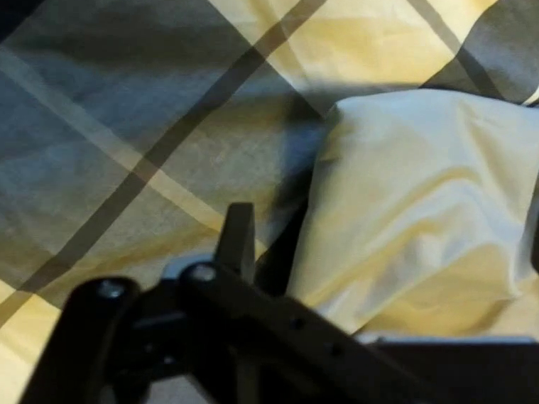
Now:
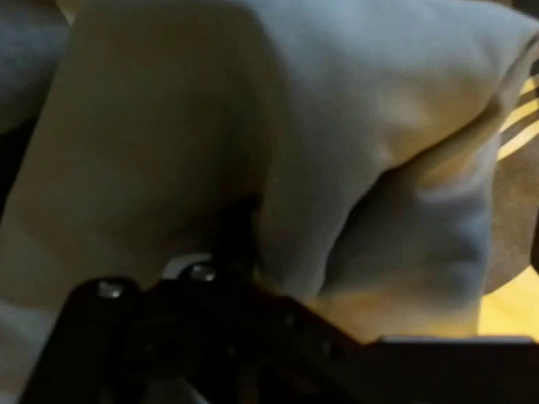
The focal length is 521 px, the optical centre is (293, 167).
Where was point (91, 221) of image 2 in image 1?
[407, 239]
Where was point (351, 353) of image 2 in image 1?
on the gripper
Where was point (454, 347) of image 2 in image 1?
on the gripper
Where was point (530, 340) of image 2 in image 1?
on the gripper
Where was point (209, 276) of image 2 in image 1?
on the gripper
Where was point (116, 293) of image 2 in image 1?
on the gripper
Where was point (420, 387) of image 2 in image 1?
on the gripper
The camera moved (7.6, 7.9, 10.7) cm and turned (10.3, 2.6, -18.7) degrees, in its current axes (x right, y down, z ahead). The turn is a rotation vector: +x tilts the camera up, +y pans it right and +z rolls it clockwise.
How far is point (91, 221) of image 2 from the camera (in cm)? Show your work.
In image 1: (407, 239)
Lens distortion: small
Corrected for the turn = (407, 239) rotated by (-10.3, -2.6, 18.7) degrees = (342, 366)
Shift in x = 342 - 91 = 251 px
Pixels from centre = 342 - 293 = 49 px
Depth = (focal length × move right - pixels from centre × move ahead) / shift = (521 × 7.6 - 49 × 10.7) / 251 = (3959.6 - 524.3) / 251 = 3435.3 / 251 = 13.7 cm
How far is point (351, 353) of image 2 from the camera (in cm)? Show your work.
In image 1: it moves with the camera, so can't triangulate
Depth ≈ 8.4 cm
